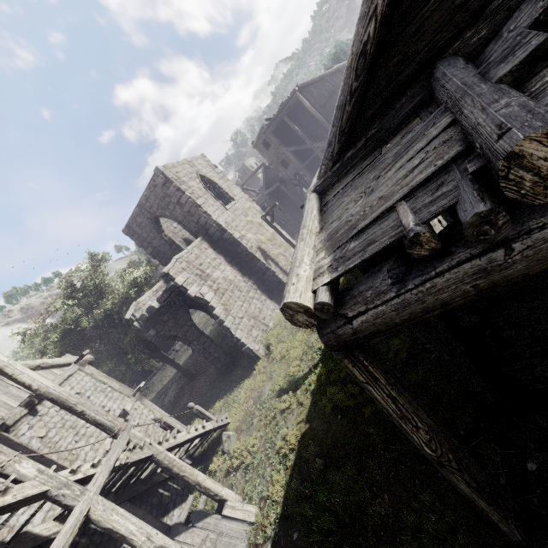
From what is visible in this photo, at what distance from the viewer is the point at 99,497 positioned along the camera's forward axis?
238 inches

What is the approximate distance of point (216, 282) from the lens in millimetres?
15805

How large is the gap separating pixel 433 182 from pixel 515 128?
71 cm

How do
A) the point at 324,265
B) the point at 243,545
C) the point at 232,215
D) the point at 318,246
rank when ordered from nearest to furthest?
the point at 324,265 → the point at 318,246 → the point at 243,545 → the point at 232,215

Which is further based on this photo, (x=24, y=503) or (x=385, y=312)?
(x=24, y=503)

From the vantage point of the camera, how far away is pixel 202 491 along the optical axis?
334 inches

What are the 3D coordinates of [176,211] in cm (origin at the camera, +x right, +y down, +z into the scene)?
(-622, -398, 1755)

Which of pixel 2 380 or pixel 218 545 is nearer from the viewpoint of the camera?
pixel 218 545

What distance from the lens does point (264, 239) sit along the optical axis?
19.8m

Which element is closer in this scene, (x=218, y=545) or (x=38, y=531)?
(x=38, y=531)

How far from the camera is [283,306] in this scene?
3.02 m

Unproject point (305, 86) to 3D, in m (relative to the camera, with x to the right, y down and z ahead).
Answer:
(3.13, -18.80, 27.41)

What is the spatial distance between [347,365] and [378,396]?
1.85 feet

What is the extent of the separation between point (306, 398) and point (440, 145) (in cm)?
950

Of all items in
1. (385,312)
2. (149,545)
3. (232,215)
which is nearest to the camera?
(385,312)

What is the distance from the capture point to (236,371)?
619 inches

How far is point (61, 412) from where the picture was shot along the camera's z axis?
388 inches

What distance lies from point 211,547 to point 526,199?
35.8ft

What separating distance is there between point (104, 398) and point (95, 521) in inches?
272

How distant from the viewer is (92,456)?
9.21m

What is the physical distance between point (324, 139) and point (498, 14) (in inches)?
1158

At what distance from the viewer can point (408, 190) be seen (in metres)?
2.45

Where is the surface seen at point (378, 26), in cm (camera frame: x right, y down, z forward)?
(112, -267, 296)
